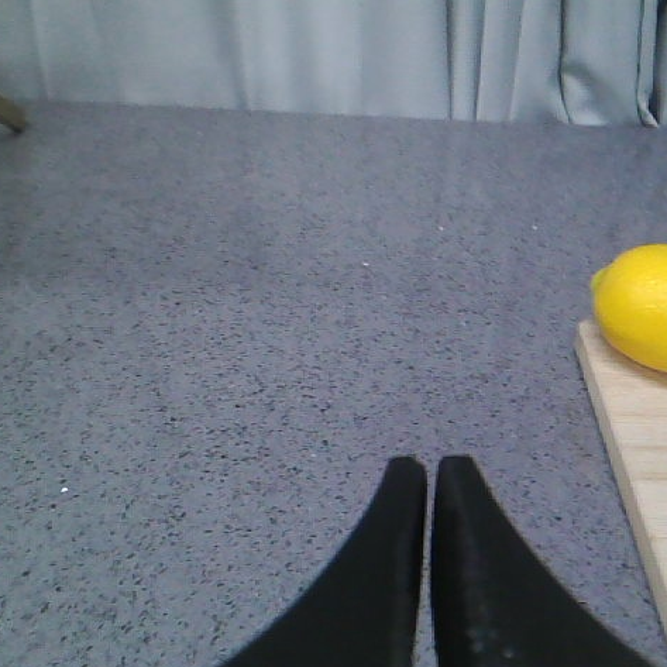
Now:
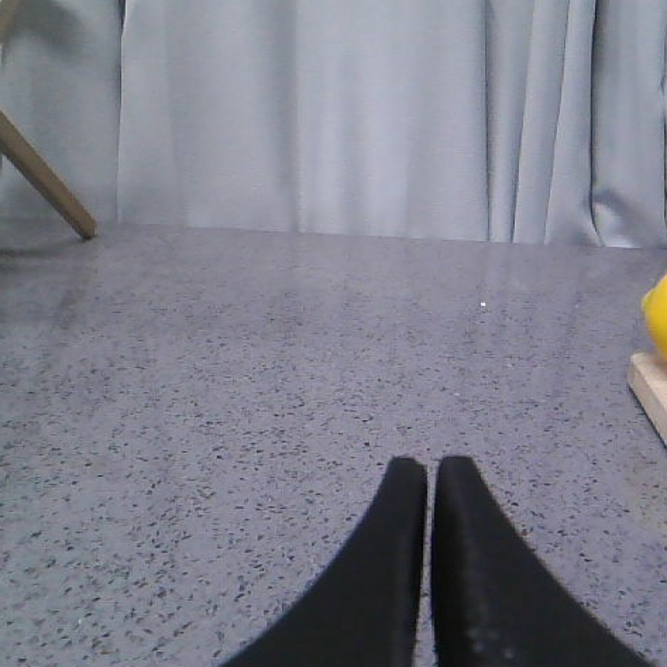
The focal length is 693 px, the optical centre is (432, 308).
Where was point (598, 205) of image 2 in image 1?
[567, 75]
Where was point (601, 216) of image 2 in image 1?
[569, 87]
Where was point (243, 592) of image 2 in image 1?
[218, 634]
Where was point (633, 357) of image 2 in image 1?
[581, 325]
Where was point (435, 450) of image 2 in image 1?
[388, 447]
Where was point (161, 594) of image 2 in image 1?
[146, 639]
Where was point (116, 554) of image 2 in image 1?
[102, 595]
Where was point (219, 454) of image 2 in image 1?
[185, 462]
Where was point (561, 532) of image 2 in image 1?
hidden
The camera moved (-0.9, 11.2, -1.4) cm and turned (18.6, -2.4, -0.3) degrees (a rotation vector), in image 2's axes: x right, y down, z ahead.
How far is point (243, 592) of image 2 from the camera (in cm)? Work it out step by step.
Match in image 1: (218, 634)
Lens distortion: small
Corrected for the turn = (218, 634) rotated by (-18.6, 2.4, 0.3) degrees = (198, 963)
Disparity in y = 963 - 592 = 371 px
Pixels from centre = 963 - 308 = 655 px
Depth = (focal length × move down - pixels from centre × move ahead) / disparity = (693 × 11.2 - 655 × (-1.4)) / 371 = (7761.6 - (-917)) / 371 = 8678.6 / 371 = 23.4 cm
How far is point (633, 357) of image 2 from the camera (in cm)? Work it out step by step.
Match in image 1: (581, 325)
Lens distortion: small
Corrected for the turn = (581, 325) rotated by (-18.6, 2.4, 0.3) degrees = (622, 563)
Disparity in y = 563 - 357 = 206 px
Pixels from centre = 563 - 308 = 255 px
Depth = (focal length × move down - pixels from centre × move ahead) / disparity = (693 × 11.2 - 255 × (-1.4)) / 206 = (7761.6 - (-357)) / 206 = 8118.6 / 206 = 39.4 cm
